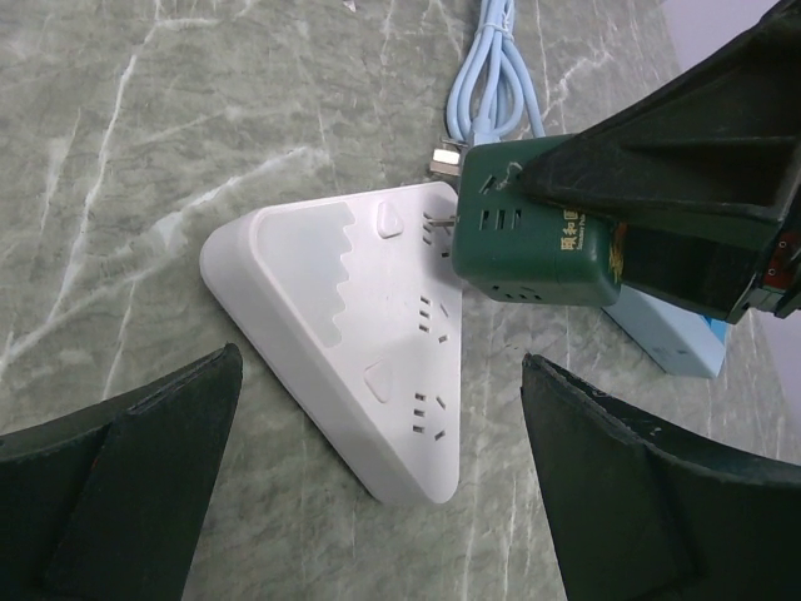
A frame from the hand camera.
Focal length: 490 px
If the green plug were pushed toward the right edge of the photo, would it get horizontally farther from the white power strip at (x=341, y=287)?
yes

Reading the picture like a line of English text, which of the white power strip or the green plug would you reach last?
the green plug

